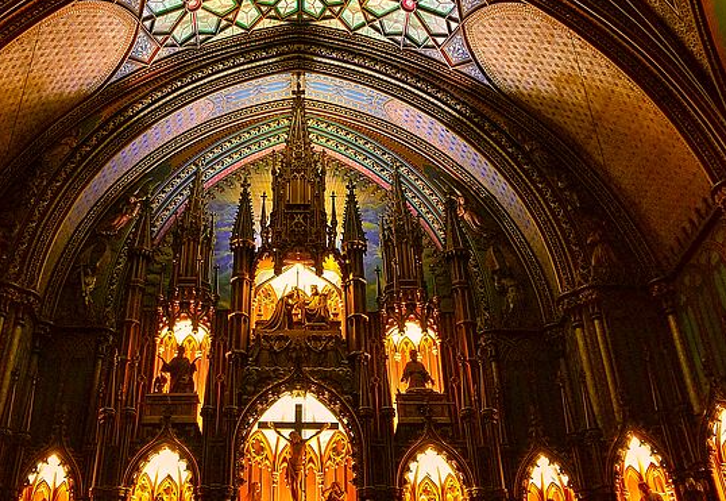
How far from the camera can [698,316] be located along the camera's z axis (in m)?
14.9

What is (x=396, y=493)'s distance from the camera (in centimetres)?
1420

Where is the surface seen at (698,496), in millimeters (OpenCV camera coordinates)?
(5777, 4234, 13314)

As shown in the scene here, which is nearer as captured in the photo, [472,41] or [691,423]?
[691,423]

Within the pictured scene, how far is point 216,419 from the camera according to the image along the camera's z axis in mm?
14772

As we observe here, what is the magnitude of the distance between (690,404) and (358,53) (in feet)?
37.7

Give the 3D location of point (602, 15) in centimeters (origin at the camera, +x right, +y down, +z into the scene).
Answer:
(462, -454, 1467)

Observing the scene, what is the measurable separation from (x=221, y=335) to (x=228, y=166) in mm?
6589

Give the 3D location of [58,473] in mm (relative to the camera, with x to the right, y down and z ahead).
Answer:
(-5896, 4308, 14491)

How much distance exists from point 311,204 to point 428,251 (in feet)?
11.3

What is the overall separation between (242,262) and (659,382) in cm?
916

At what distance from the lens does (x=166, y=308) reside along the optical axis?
16900mm

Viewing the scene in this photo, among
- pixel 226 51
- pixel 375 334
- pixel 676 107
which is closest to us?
pixel 676 107

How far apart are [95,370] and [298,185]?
21.4 feet

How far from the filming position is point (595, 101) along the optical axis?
54.1 feet

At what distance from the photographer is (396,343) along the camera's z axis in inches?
670

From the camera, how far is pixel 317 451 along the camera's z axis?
50.3 feet

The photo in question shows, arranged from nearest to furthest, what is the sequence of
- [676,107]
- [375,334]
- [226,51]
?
1. [676,107]
2. [375,334]
3. [226,51]

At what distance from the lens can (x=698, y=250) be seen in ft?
49.6

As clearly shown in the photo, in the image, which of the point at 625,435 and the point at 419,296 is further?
the point at 419,296

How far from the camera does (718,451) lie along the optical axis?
13.4m

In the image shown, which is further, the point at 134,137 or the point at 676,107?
the point at 134,137

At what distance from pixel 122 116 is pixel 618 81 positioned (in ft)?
37.9
